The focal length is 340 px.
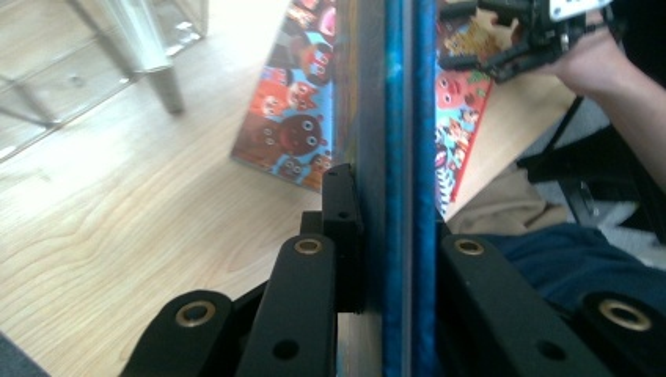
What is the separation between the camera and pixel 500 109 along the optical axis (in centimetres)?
45.8

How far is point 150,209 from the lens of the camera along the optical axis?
0.33 meters

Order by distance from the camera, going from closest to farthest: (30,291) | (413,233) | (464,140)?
(413,233) → (30,291) → (464,140)

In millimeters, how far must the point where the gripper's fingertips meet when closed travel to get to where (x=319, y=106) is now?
260

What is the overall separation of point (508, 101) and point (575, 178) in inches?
7.27

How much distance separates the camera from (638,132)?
36.7 cm

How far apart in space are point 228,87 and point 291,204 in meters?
0.14

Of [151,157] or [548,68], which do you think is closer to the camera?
[151,157]

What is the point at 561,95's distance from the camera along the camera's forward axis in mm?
494

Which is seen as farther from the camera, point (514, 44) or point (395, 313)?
point (514, 44)

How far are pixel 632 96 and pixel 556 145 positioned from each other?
19.7 centimetres

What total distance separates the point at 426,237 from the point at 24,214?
36.6 centimetres

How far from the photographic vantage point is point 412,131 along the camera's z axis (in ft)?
0.20

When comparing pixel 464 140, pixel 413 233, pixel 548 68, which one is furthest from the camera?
pixel 464 140

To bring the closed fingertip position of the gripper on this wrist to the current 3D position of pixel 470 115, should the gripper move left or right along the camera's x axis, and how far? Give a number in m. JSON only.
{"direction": "right", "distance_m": 0.160}

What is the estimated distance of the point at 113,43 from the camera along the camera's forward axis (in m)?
0.31

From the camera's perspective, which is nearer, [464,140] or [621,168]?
[464,140]

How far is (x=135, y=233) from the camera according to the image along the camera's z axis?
0.32 m

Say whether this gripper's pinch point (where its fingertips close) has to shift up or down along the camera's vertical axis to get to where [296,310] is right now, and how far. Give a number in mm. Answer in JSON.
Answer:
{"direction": "down", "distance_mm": 18}

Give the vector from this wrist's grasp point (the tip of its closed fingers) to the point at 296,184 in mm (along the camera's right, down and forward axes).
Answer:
(-50, -6, 260)

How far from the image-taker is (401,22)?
62mm

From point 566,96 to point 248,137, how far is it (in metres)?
0.46

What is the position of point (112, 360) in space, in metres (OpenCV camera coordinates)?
(-0.209, 0.163, 0.321)

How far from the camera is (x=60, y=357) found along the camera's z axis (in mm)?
307

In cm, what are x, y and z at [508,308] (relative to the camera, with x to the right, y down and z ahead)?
(2.9, 2.0, 5.6)

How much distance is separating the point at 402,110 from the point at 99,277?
0.35 meters

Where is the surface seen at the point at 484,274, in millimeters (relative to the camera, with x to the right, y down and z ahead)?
(29, 17, 66)
